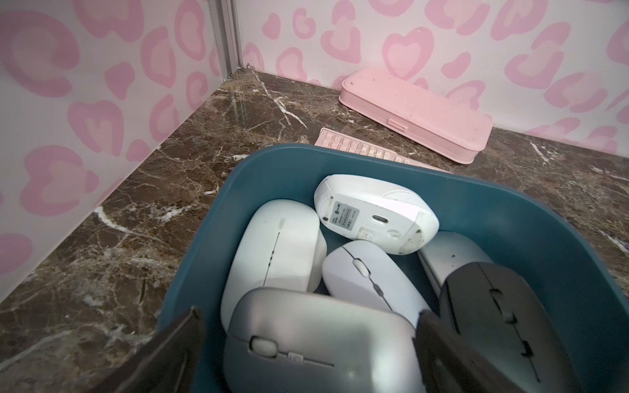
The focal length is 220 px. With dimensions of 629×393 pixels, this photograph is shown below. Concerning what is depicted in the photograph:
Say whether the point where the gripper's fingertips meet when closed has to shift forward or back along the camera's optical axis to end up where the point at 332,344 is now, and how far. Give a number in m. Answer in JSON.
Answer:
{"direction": "forward", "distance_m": 0.021}

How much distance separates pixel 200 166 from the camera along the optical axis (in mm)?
242

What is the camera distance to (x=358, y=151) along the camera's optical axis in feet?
0.843

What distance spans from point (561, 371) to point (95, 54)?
416mm

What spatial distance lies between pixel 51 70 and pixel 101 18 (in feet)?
0.222

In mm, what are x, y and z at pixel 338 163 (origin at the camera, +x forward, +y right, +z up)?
(182, 26, 25)

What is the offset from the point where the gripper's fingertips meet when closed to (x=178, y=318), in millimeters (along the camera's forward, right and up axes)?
(-13, -48, 7)

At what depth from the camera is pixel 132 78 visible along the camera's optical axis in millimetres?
258

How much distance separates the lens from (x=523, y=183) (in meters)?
0.276

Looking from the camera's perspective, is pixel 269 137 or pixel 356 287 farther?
pixel 269 137

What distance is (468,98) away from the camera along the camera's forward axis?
347 mm

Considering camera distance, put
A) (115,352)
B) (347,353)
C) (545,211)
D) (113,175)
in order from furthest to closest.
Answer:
(113,175) → (545,211) → (115,352) → (347,353)

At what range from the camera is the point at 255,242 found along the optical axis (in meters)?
0.162

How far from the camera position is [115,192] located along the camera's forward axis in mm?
214

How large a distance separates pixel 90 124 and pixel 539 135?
2.033 ft

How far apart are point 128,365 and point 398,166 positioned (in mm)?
180

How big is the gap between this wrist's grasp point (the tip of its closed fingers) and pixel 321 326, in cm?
3.1

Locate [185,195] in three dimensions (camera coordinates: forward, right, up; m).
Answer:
(0.218, -0.121, 0.001)

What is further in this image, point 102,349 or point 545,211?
point 545,211

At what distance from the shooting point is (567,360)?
11.7cm

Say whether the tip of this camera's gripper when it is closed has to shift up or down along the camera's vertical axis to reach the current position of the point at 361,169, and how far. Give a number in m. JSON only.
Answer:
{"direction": "up", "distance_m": 0.071}

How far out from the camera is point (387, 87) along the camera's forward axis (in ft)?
1.062

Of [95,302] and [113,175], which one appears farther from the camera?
[113,175]

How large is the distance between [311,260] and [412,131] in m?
0.228

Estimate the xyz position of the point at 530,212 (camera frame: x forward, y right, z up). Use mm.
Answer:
(171, 174, -12)

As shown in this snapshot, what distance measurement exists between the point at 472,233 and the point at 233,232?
209 mm

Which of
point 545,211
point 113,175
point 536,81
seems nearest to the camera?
point 545,211
